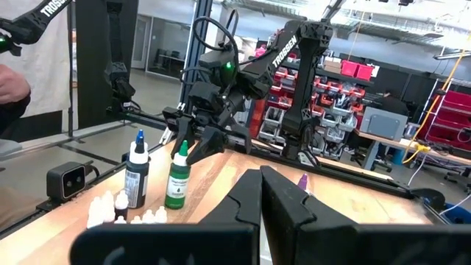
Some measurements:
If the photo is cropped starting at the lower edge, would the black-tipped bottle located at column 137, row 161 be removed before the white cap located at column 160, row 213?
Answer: No
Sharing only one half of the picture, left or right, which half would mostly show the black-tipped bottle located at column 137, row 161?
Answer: Left
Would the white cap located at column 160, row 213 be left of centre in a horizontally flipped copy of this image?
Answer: No
